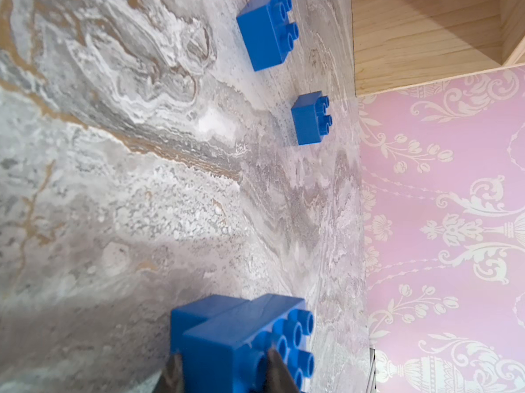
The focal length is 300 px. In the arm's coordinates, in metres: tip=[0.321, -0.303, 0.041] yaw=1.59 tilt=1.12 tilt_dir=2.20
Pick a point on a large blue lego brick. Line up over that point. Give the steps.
Large blue lego brick: at (231, 349)
Going straight down, the gripper lands at: (157, 346)
Offset right in the image ≈ -0.011 m (measured in the arm's xy plane; from this camera angle, the point appears right of the landing spot)
Offset up in the image ≈ 0.009 m
Image right, in the arm's axes = (cos(yaw), sin(yaw)) = (cos(1.59), sin(1.59)) = (-0.019, 1.000)
Image up, in the arm's axes = (-sin(yaw), cos(yaw)) = (-1.000, -0.019)
Move = offset right × image right + offset up × image up = -0.011 × (-0.019, 1.000) + 0.009 × (-1.000, -0.019) = (-0.009, -0.011) m
Goal = tip + move = (0.321, -0.303) + (-0.009, -0.011) = (0.312, -0.314) m
Distance to move = √((-0.009)² + (-0.011)²) = 0.014 m
Lined up before moving (within 0.02 m)? 0.014 < 0.02, so yes
